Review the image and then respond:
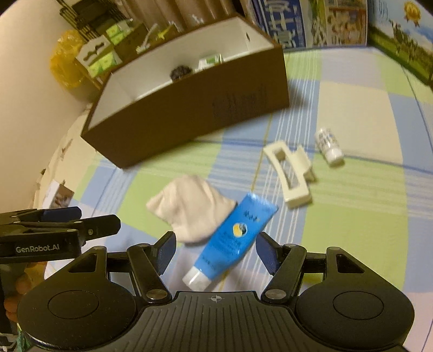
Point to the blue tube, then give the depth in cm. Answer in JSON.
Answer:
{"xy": [232, 238], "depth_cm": 22.7}

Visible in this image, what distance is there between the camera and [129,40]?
0.92 metres

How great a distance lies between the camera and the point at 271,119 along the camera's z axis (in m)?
0.30

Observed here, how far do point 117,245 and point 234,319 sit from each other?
30.2 centimetres

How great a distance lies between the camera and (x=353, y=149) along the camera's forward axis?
0.23m

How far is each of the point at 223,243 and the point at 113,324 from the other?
7.49 inches

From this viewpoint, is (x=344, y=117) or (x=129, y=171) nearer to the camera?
(x=344, y=117)

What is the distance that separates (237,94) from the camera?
271 millimetres

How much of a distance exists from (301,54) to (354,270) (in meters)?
0.47

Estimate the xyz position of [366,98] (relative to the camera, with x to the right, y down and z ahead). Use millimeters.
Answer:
(267, -155, 259)

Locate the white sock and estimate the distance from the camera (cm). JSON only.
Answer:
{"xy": [189, 206], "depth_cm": 23.9}

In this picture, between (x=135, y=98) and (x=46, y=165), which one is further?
(x=46, y=165)

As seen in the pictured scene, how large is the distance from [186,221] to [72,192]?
28.93 inches

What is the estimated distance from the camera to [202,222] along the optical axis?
0.779ft

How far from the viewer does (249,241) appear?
0.736 feet

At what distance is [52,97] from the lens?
109.1cm

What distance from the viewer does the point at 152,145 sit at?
0.33m

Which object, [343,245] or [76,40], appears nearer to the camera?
[343,245]

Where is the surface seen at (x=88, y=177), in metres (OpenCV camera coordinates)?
(-0.302, -0.022, 0.412)
